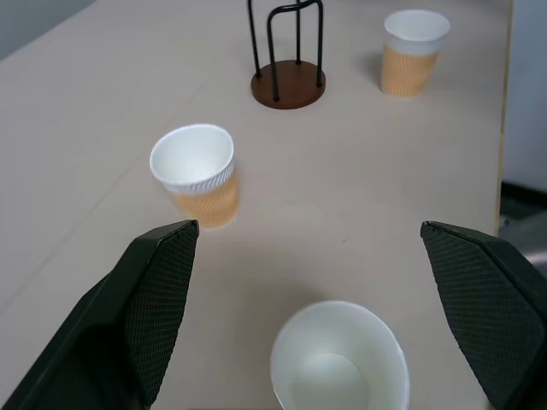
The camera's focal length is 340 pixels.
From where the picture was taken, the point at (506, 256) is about 71 mm away.
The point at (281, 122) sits 436 mm from the camera.
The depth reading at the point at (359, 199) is 352 mm.
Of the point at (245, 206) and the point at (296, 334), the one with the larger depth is the point at (245, 206).
